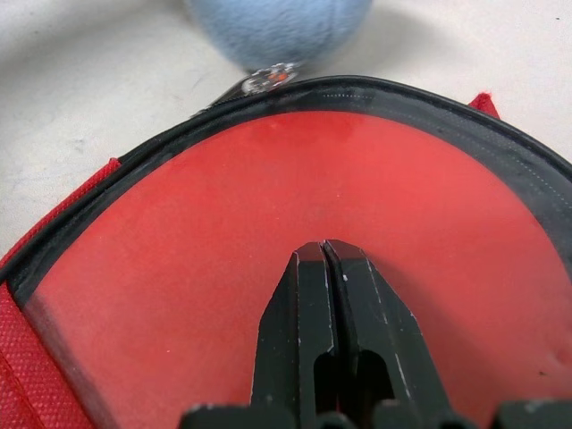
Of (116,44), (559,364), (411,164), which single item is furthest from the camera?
(116,44)

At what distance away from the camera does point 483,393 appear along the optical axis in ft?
0.277

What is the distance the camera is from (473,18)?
179mm

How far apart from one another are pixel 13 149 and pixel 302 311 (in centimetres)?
15.1

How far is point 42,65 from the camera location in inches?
6.94

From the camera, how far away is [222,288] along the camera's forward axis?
105 mm

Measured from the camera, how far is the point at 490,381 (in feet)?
0.282

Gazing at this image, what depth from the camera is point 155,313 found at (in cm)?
10.3

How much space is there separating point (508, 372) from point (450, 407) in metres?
0.046

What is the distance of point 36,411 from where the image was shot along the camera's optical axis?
0.087 m

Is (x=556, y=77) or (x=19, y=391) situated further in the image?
(x=556, y=77)

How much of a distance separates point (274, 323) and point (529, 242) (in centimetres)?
8.4

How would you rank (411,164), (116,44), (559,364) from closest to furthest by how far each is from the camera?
1. (559,364)
2. (411,164)
3. (116,44)

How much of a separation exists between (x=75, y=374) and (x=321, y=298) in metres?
0.073

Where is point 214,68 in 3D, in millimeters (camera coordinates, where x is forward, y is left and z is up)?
(164, 31, 68)

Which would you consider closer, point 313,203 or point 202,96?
point 313,203

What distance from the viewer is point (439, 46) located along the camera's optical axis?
0.555ft

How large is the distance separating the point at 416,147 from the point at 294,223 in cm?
5.2

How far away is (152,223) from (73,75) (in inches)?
4.23

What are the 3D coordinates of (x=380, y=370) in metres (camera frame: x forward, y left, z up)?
(0.060, -0.017, -0.027)

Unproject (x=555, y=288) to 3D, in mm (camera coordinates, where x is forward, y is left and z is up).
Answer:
(97, -76, -20)

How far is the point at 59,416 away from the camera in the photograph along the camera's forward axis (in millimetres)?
87

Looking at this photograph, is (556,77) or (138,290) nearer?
(138,290)
